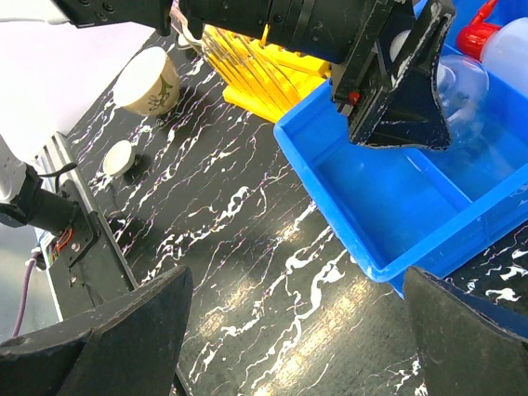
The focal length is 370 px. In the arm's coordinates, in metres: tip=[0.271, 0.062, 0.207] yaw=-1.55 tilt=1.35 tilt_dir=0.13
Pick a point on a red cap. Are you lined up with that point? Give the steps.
Red cap: at (474, 36)
Where the gripper would land if lowered vertically: (401, 340)
Offset right in the picture ~ 0.113 m
Offset up in the picture ~ 0.258 m
Picture right, in the arm's axes = (cos(yaw), sin(yaw)) = (cos(-1.55), sin(-1.55)) = (0.021, -1.000)
Picture up, in the arm's axes = (-sin(yaw), cos(yaw)) = (1.000, 0.021)
Move = offset right * picture right + offset up * picture up = 0.113 * (0.021, -1.000) + 0.258 * (1.000, 0.021) = (0.260, -0.108) m
Goal = tip + move = (0.271, 0.062) + (0.260, -0.108) = (0.531, -0.046) m
Distance to move = sqrt(0.260**2 + (-0.108)**2) = 0.282 m
Lined up (within 0.02 m)? 0.282 >= 0.02, so no
